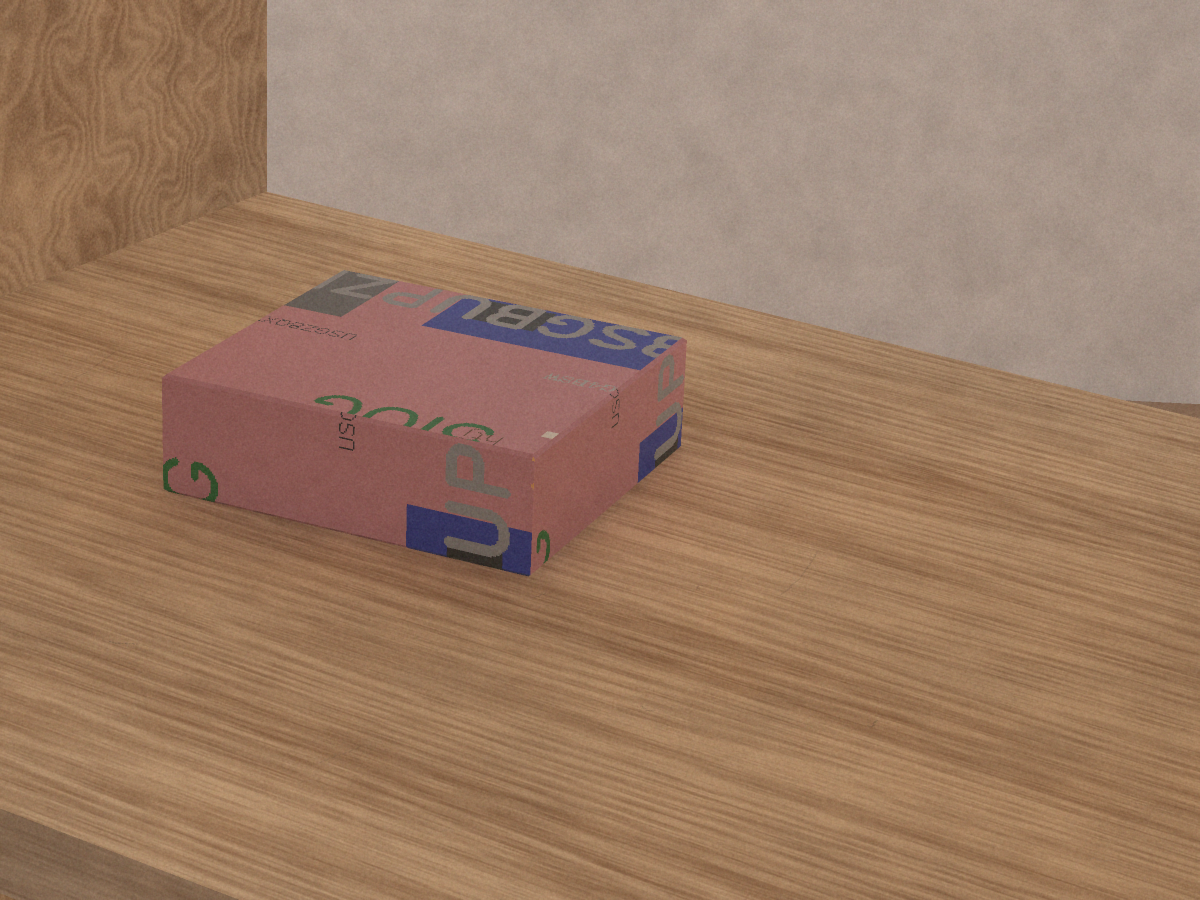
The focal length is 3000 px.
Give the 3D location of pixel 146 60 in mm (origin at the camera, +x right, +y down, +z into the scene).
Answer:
(-117, -100, 774)

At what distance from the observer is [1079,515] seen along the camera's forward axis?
2.135 feet

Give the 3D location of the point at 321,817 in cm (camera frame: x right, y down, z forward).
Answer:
(-4.8, 6.3, 51.7)

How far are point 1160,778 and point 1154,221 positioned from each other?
294.8 cm

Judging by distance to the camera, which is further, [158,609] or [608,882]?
[158,609]

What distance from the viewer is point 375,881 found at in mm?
498

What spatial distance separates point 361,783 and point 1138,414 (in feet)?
0.836

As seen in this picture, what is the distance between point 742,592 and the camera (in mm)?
608

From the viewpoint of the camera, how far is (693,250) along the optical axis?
3.453 metres

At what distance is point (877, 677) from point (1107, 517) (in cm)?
9.9

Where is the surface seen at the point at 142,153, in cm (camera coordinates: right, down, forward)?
(-11.9, -7.7, 78.2)

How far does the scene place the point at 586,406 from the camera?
62.4 centimetres

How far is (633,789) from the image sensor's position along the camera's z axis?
531 mm

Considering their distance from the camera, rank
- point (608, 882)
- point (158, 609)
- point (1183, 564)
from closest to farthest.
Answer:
point (608, 882), point (158, 609), point (1183, 564)

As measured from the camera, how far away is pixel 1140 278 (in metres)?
3.452

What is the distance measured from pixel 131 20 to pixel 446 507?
0.214 m

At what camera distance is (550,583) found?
60.8cm

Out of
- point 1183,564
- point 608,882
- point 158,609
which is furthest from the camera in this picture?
point 1183,564

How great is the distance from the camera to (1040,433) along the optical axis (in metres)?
0.693

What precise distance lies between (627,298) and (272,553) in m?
0.178

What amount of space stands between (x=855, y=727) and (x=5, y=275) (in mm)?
289

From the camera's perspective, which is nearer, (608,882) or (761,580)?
(608,882)
